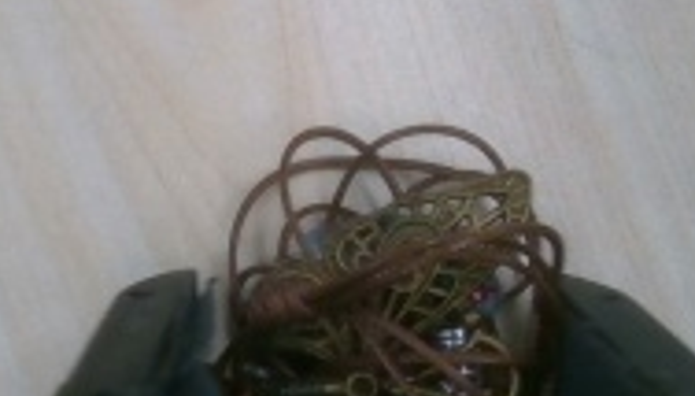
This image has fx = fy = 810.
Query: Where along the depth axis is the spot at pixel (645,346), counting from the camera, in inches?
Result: 3.0 in
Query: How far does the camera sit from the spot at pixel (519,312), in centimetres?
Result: 9.1 cm
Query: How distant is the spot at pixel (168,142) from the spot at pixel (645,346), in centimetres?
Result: 6.9 cm
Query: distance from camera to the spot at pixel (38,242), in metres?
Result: 0.111 m
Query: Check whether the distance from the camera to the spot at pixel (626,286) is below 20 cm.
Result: Yes
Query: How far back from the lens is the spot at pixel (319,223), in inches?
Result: 4.5 in
